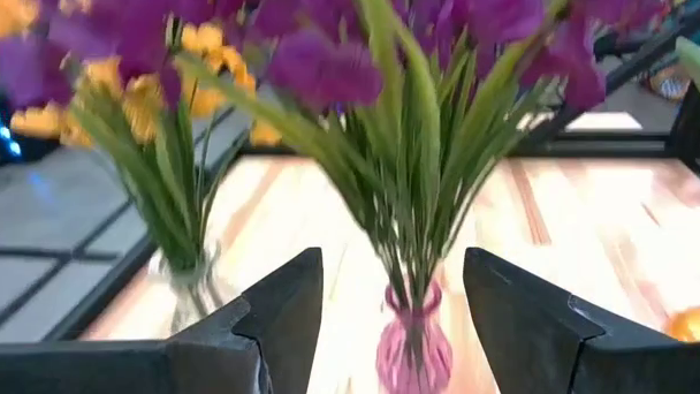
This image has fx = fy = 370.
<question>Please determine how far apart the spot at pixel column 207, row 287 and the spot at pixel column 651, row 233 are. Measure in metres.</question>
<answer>0.495</answer>
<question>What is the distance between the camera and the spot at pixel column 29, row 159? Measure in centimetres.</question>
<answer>278.8</answer>
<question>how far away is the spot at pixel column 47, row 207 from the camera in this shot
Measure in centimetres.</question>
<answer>227.9</answer>
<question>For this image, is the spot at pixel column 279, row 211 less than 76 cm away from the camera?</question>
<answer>Yes.</answer>
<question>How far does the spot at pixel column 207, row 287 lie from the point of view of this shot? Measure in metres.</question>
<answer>0.275</answer>
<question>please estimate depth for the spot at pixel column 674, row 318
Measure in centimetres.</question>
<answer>23.8</answer>
